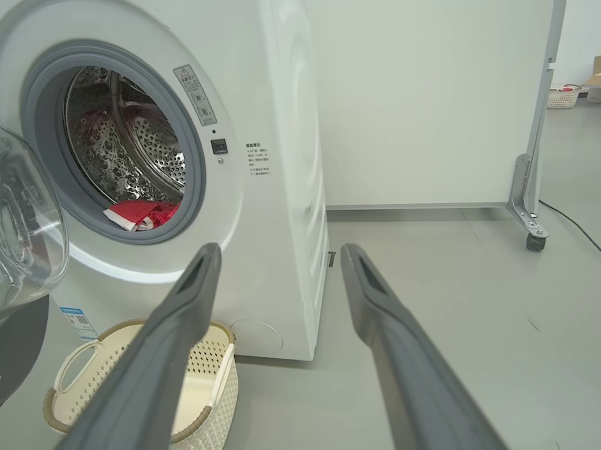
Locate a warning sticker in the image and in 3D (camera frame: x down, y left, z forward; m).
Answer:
(193,94), at (-0.159, 0.129, 0.359)

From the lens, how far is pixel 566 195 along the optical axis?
3.381 feet

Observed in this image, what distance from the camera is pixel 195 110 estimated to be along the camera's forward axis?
0.370 meters

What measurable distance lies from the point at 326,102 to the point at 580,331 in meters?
0.736

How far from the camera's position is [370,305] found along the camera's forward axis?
8.1cm

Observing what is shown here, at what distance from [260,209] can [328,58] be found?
0.583 metres

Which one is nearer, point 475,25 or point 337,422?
point 337,422

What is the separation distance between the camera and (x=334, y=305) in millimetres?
704

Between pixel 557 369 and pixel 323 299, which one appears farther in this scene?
pixel 323 299

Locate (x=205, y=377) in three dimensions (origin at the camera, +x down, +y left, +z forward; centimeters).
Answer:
(27.9, 17.4, 54.5)

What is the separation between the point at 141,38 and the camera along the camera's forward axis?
1.068 ft

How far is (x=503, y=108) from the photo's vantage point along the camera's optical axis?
820 mm

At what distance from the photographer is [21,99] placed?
1.218 ft

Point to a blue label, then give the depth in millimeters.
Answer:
[74,315], 605 millimeters

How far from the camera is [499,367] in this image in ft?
1.771

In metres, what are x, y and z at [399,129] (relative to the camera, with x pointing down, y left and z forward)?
(-0.264, -0.267, 0.871)

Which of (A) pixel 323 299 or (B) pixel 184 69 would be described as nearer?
(B) pixel 184 69

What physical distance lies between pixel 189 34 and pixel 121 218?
324 mm

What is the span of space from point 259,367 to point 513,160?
84.5 cm
